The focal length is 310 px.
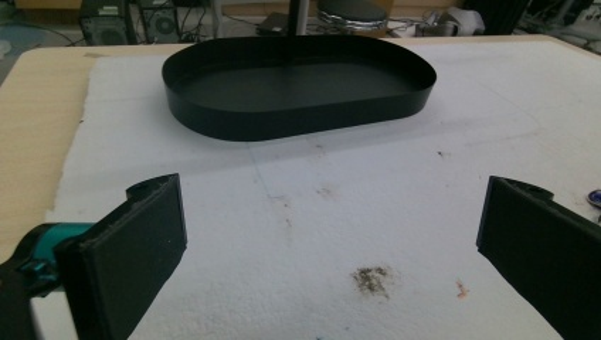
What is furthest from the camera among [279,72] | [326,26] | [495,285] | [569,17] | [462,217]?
[569,17]

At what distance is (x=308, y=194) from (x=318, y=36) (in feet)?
0.81

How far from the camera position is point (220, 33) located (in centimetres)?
175.8

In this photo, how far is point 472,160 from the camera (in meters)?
0.28

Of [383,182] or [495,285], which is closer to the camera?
[495,285]

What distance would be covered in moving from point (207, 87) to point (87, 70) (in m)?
0.15

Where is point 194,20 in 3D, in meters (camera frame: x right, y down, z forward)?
(-0.767, -1.085, 2.217)

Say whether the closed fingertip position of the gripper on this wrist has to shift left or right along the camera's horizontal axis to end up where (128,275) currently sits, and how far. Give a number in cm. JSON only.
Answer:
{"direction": "left", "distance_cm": 4.5}

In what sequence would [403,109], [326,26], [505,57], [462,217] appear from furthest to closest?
1. [326,26]
2. [505,57]
3. [403,109]
4. [462,217]

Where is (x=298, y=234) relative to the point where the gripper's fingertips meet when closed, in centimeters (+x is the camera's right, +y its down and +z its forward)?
(-1.1, 3.5, 9.0)

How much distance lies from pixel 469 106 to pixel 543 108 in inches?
4.13

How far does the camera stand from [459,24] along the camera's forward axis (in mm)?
2102

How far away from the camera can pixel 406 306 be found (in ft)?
0.57

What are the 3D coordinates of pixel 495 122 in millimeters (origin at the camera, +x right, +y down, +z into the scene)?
(217, -53, 341)

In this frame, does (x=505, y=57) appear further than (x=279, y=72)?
Yes

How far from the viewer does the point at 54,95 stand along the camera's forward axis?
1.003 feet

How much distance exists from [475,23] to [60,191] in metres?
2.55

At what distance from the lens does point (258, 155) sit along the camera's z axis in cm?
25.7

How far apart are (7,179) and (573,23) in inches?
133.89

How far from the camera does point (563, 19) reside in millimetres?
2351

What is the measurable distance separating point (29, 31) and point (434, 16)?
8.765 feet

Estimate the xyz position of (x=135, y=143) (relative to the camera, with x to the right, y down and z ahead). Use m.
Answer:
(-0.136, -0.022, 0.252)

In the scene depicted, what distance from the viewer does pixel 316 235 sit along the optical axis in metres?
0.20

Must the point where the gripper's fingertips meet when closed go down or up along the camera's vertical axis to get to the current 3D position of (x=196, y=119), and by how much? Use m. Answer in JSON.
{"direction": "up", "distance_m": 0.050}

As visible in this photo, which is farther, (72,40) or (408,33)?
(408,33)

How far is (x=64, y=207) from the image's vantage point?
0.656ft

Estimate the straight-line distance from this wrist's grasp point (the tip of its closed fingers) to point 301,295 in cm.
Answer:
8.8
